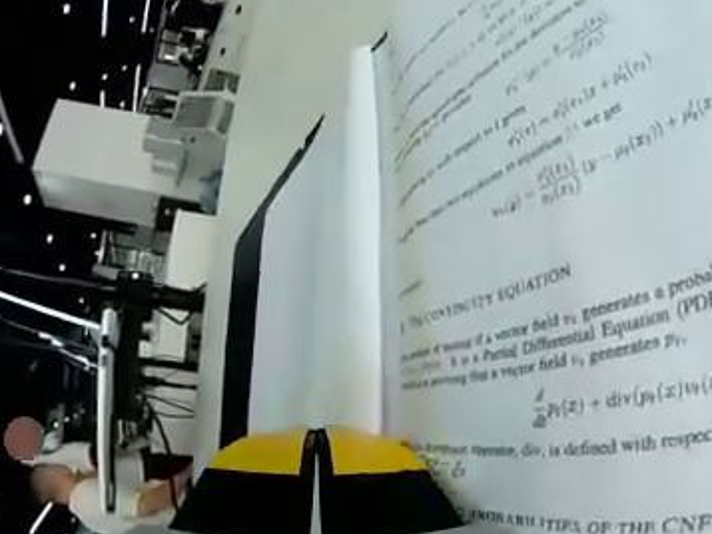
So how far away from us is the point at (529, 134) in this picture in meters? A rough figure will do. Tell me briefly.

Along the camera's viewing axis, the point at (529, 134) is 0.08 meters out.

Tell me the distance from the viewpoint to the point at (447, 164). [meters] A rough figure will do. Tell me briefly.

The distance from the camera to the point at (447, 164) is 0.11 meters.

how far away is the point at (447, 236) from the camera in this shot
[meters] A rough figure will do. Tell me briefly.

The point at (447, 236) appears at a camera distance of 0.10 meters.

